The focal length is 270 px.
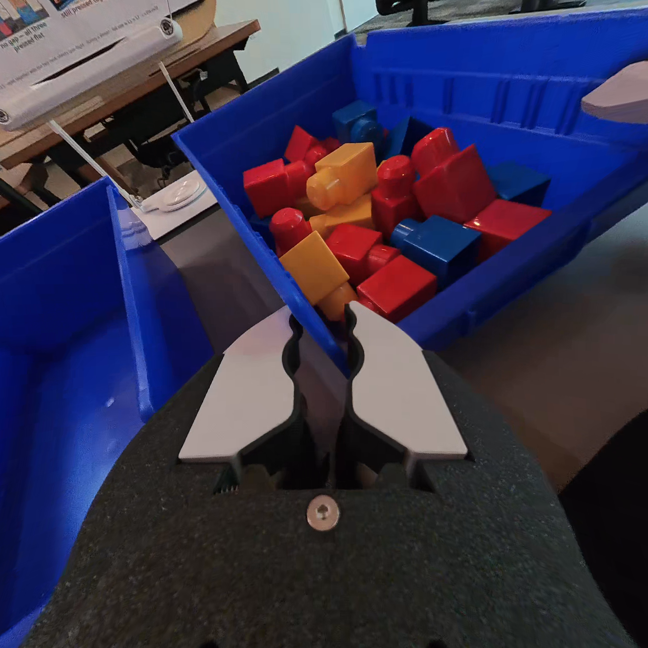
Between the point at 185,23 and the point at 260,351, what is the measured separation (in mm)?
421

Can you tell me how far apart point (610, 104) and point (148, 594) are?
0.783 ft

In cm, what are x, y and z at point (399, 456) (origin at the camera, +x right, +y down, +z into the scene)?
(1.8, 3.1, 6.4)

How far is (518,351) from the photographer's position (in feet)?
0.51

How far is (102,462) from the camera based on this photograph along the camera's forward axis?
0.640 feet

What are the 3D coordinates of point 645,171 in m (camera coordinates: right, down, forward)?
(0.158, -0.075, 0.134)

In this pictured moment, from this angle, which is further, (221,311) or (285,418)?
(221,311)

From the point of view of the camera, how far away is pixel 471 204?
17.6 cm

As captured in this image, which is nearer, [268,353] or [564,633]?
[564,633]

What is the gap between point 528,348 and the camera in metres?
0.16

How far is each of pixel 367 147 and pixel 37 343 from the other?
0.38 meters

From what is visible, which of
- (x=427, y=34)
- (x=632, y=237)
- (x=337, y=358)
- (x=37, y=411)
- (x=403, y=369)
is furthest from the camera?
(x=37, y=411)

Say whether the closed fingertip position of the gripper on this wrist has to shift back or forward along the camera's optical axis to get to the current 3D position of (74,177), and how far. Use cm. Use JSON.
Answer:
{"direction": "forward", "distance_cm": 127.8}

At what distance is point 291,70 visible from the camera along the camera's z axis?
27.1 cm

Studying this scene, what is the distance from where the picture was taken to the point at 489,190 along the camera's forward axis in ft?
0.59

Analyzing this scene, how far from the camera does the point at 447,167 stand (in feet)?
0.55

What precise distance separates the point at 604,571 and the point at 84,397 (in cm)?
33.8

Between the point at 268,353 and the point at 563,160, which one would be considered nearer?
the point at 268,353

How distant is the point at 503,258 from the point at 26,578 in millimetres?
326

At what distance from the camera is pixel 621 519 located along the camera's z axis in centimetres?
9.9

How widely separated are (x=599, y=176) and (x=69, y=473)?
40.3cm

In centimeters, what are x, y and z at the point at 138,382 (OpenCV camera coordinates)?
(-6.1, 1.9, 9.0)

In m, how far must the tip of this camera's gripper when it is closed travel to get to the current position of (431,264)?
0.08

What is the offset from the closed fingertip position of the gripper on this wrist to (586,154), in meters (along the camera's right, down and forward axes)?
(0.157, -0.093, 0.019)

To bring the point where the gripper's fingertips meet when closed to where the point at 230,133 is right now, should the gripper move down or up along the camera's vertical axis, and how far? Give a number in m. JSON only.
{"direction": "up", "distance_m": 0.182}

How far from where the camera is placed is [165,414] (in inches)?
2.88

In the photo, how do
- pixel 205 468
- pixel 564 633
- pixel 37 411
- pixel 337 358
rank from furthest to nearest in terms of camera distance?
1. pixel 37 411
2. pixel 337 358
3. pixel 205 468
4. pixel 564 633
